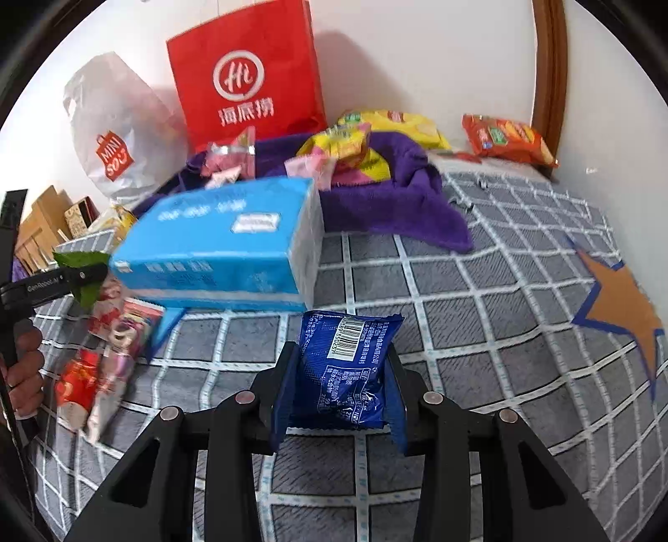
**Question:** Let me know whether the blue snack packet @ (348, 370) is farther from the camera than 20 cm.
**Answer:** No

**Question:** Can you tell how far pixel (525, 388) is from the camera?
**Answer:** Around 11.1 cm

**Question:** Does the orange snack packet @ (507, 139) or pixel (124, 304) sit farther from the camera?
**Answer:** The orange snack packet @ (507, 139)

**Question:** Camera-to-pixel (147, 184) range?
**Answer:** Around 35.6 cm

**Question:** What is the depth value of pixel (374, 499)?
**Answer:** Around 8.2 cm

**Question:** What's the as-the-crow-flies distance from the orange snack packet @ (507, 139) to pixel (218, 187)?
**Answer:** Around 45.4 cm

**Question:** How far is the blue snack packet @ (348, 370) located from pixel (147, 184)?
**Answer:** Around 49.3 cm

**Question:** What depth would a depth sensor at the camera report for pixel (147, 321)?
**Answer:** Around 15.6 cm

